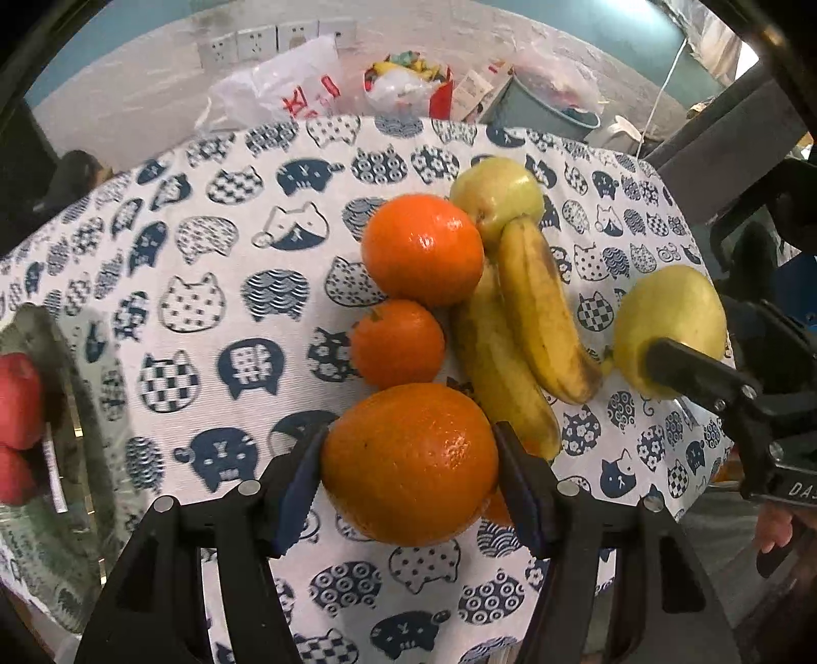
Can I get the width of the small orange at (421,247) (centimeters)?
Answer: 6.3
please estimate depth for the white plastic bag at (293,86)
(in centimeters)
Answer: 40.2
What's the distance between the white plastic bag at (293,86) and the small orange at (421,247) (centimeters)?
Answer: 54.6
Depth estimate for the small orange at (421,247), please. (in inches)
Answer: 5.5
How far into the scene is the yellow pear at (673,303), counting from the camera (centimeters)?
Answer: 9.6
